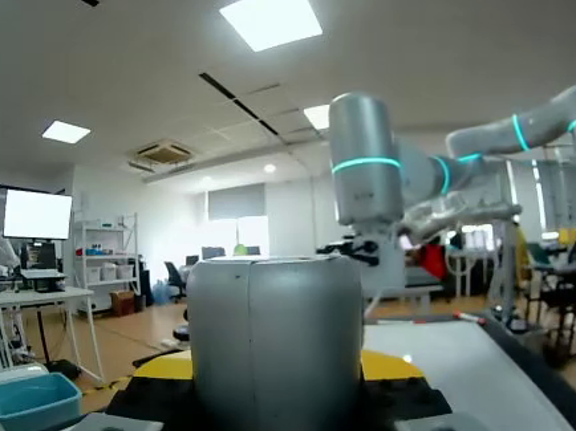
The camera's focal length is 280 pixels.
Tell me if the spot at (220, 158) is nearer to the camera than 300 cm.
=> no
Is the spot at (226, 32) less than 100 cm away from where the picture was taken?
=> no
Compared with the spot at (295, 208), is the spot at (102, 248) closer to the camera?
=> yes
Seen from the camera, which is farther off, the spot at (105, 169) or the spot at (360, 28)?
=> the spot at (105, 169)
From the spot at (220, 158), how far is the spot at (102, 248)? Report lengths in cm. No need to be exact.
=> 263 cm
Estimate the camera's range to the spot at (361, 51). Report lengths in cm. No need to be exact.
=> 213 cm
